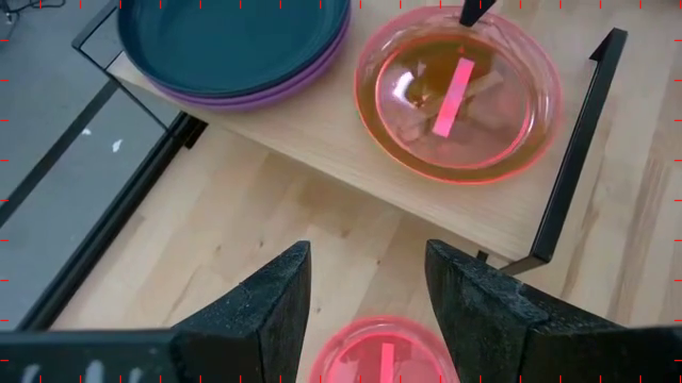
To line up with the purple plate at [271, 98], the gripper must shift left.
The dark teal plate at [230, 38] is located 25.8 cm from the end effector's fingertips.
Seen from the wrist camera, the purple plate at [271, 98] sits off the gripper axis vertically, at 3.4 cm up.
